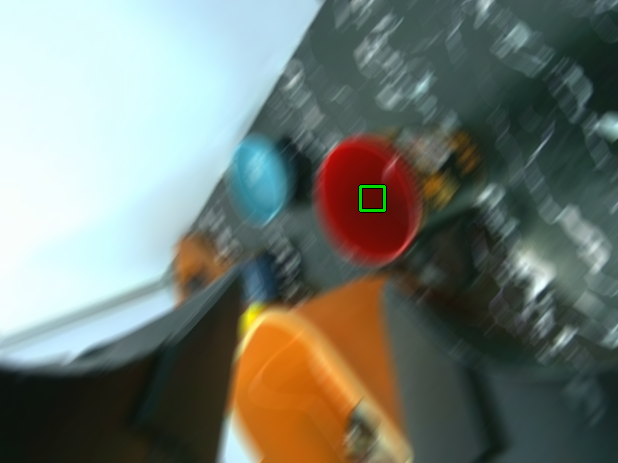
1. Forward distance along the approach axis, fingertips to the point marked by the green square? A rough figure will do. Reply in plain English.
Counting only the direction the gripper points, the point marked by the green square is ahead of the jaw tips by 19 cm.
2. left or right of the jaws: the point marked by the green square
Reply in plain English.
To center on the point marked by the green square, the arm must translate right.
